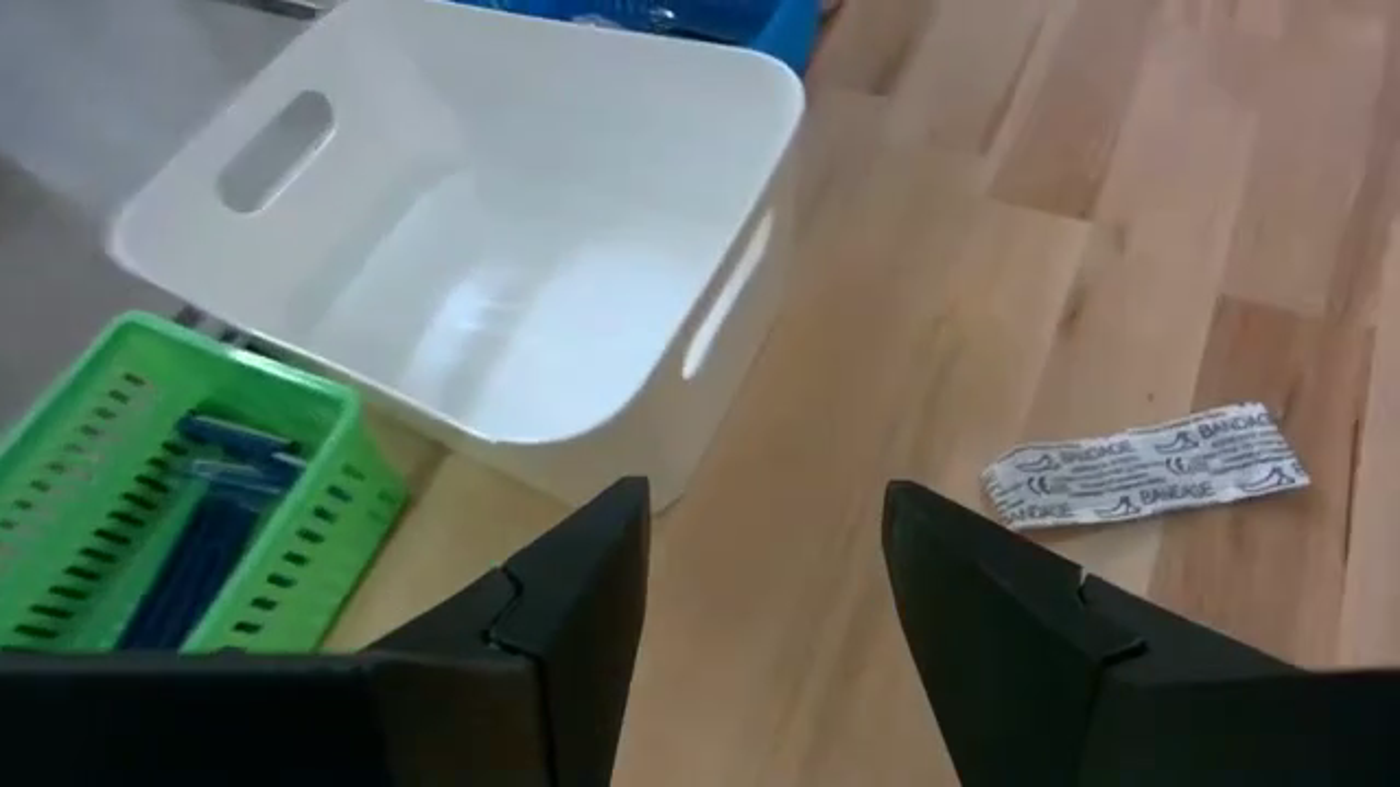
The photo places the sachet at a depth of 8 in.
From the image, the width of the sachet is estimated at 1 in.
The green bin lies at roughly 10 in from the camera.
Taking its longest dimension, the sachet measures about 3 in.
